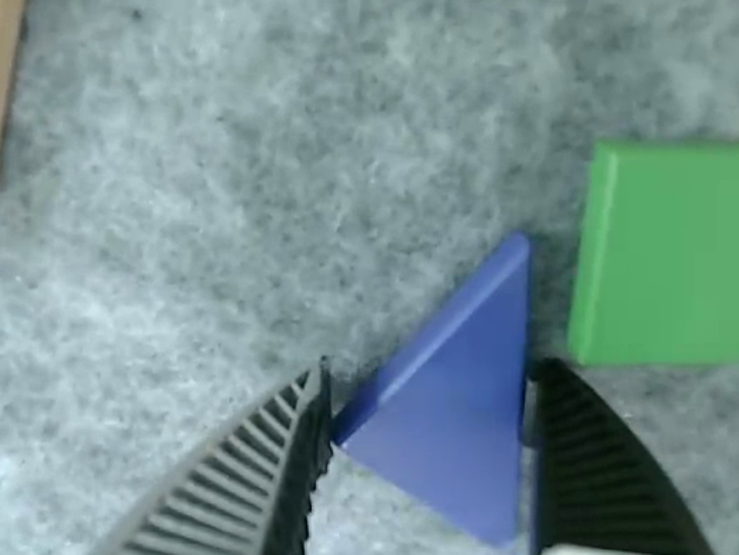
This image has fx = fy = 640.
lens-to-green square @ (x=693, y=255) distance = 10.1 centimeters
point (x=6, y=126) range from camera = 10.9 centimeters
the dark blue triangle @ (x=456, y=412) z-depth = 11.3 centimeters
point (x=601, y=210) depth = 10.1 centimeters
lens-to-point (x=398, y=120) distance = 10.5 centimeters
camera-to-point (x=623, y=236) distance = 10.0 centimeters
